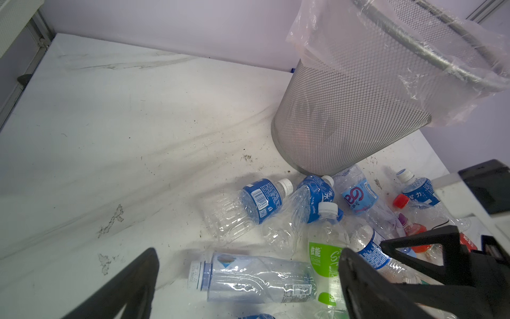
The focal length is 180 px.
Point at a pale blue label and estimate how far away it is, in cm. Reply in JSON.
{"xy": [360, 196], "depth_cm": 36.8}
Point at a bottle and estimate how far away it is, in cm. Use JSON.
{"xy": [238, 278], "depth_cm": 24.6}
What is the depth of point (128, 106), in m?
0.37
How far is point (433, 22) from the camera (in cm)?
32.4
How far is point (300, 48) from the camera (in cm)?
28.2
